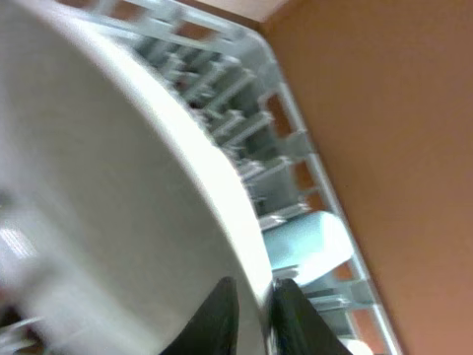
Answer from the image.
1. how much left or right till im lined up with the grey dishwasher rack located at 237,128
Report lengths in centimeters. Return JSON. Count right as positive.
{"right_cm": -2.5}
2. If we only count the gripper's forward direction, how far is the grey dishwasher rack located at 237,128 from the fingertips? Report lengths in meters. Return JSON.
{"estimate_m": 0.344}
